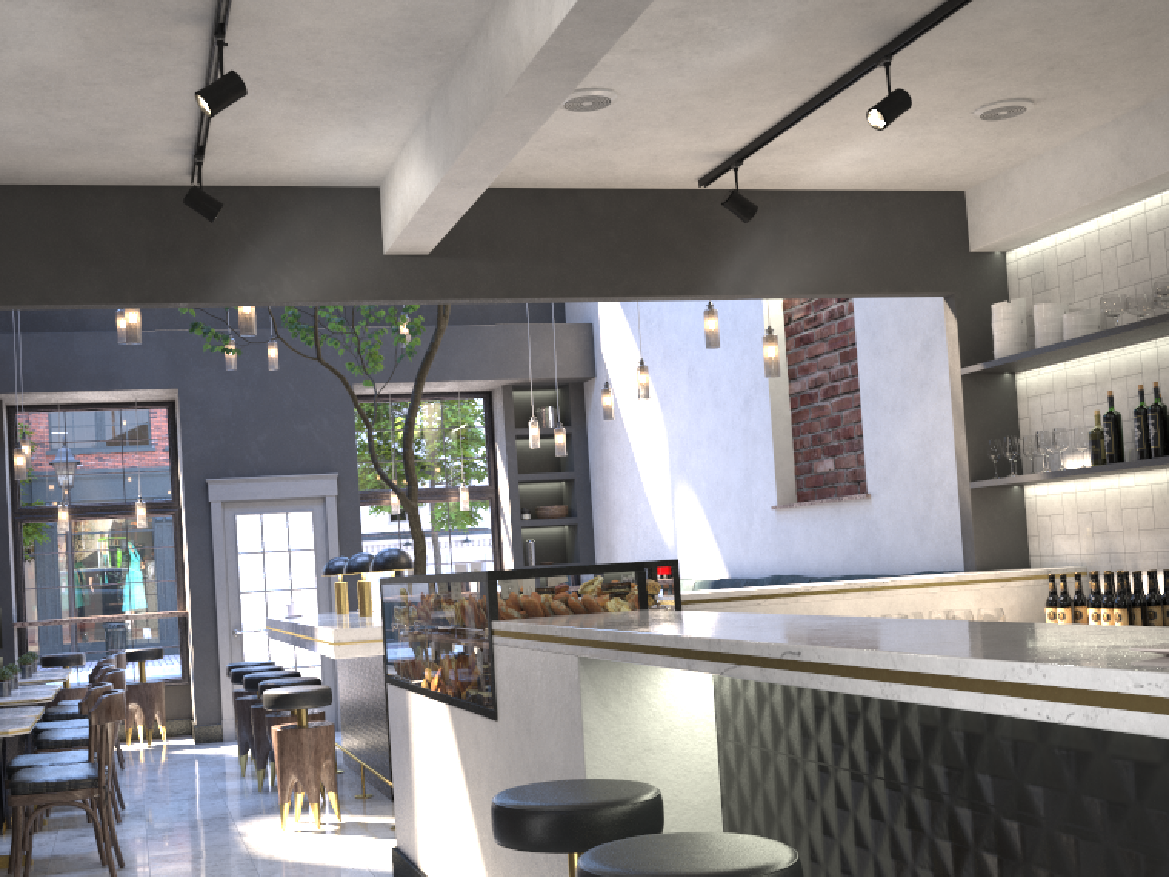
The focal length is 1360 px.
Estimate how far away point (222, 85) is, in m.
4.075
